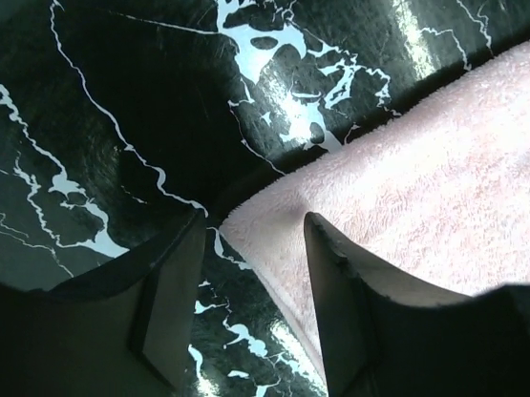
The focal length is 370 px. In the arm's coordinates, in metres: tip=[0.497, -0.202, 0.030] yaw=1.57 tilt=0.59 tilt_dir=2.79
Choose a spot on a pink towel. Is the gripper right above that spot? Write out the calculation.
Pink towel: pixel (450, 192)
Where the gripper would land: (250, 211)
Gap right in the picture ~ 0.093 m
Gap up in the picture ~ 0.004 m
Picture right, in the arm's axes = (cos(yaw), sin(yaw)) = (cos(1.57), sin(1.57)) = (0.001, 1.000)
Picture up, in the arm's axes = (-sin(yaw), cos(yaw)) = (-1.000, 0.001)
Move = gap right * picture right + gap up * picture up = 0.093 * (0.001, 1.000) + 0.004 * (-1.000, 0.001) = (-0.004, 0.093) m
Goal = tip + move = (0.497, -0.202) + (-0.004, 0.093) = (0.493, -0.109) m
Distance to move = sqrt((-0.004)**2 + 0.093**2) = 0.093 m
Lined up (within 0.02 m)? 0.093 >= 0.02, so no
